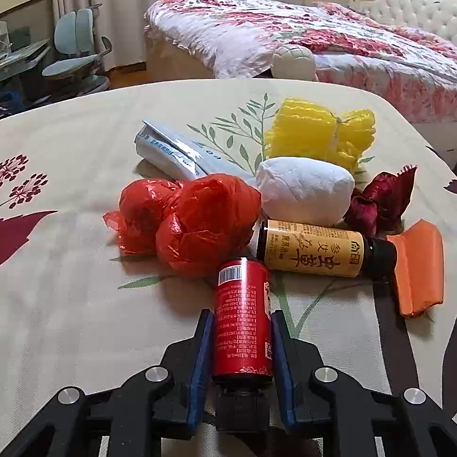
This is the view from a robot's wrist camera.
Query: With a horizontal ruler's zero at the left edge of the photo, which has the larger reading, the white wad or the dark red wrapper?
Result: The dark red wrapper.
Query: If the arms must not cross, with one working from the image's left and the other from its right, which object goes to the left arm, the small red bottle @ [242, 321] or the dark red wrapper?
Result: The small red bottle.
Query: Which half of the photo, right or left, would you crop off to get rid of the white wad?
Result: Right.
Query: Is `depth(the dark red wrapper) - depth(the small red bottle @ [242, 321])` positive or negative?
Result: Positive.
